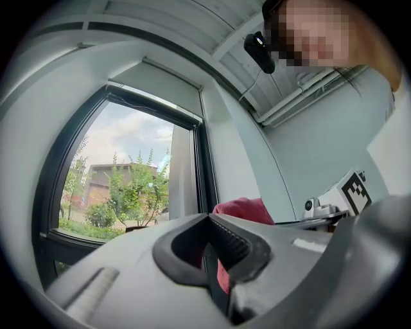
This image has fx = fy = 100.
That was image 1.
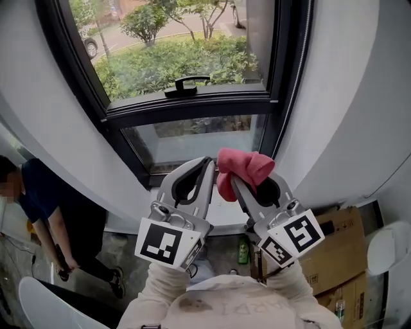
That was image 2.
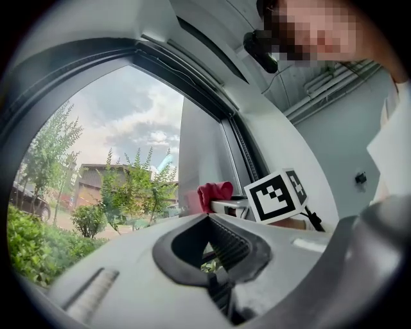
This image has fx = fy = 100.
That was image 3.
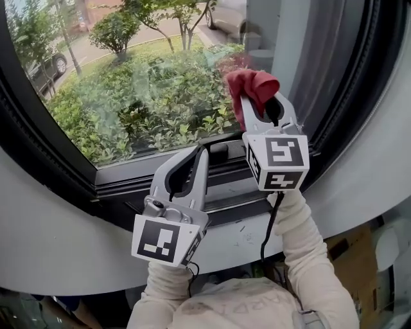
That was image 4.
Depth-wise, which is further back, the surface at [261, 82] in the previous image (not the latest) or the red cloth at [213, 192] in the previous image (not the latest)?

surface at [261, 82] in the previous image (not the latest)

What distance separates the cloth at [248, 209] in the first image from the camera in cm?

11.2

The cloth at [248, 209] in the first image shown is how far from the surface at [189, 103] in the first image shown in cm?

84.7

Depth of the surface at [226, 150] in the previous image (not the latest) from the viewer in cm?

59.5

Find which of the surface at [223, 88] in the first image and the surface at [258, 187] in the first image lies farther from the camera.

surface at [223, 88] in the first image

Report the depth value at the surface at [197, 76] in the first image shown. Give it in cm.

90.9

